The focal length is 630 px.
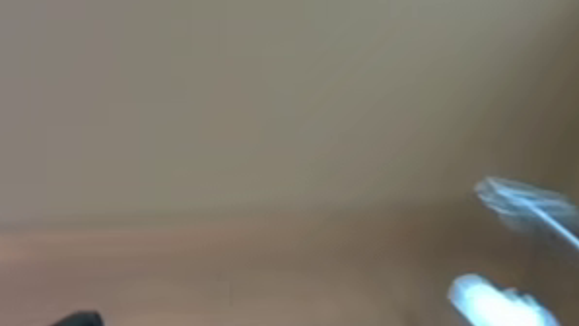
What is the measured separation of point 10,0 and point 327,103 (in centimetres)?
33.5

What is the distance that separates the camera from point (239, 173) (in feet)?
2.504

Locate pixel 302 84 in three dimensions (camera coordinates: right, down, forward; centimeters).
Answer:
(1.6, -9.0, 72.5)

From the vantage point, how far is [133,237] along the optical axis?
0.743 m

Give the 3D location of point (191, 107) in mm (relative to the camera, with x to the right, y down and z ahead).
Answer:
(-98, -59, 689)

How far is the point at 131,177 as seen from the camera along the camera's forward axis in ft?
2.333

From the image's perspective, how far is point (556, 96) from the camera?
0.915 metres

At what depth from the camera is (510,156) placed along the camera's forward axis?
951 mm

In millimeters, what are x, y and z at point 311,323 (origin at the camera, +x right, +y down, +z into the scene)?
(26, 169, 689)

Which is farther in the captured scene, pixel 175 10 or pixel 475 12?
pixel 475 12

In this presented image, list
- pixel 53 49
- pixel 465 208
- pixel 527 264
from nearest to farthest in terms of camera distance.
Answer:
pixel 53 49
pixel 527 264
pixel 465 208

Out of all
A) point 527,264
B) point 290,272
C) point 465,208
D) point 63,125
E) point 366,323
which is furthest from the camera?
point 465,208

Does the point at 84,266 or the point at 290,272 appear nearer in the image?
the point at 84,266

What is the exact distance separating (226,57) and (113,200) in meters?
0.196

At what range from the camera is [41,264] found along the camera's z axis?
67.7 centimetres

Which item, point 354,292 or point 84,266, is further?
point 354,292

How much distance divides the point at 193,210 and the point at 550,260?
537 mm

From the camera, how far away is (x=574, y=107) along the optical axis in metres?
0.945

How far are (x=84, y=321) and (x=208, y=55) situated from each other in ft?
1.905

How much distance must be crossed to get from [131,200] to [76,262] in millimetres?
83

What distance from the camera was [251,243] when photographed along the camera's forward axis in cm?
78.5

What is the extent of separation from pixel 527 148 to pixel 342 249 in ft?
1.186

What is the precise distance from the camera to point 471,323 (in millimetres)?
749
